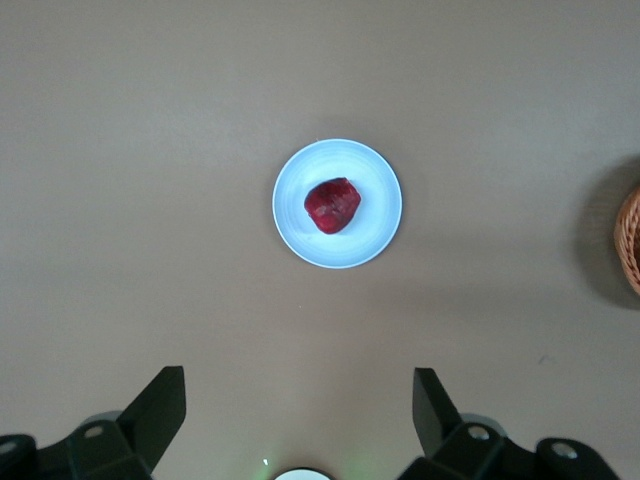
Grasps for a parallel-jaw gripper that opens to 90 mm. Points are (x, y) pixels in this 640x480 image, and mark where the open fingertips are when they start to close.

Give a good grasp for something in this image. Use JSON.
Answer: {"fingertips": [[305, 188], [358, 217]]}

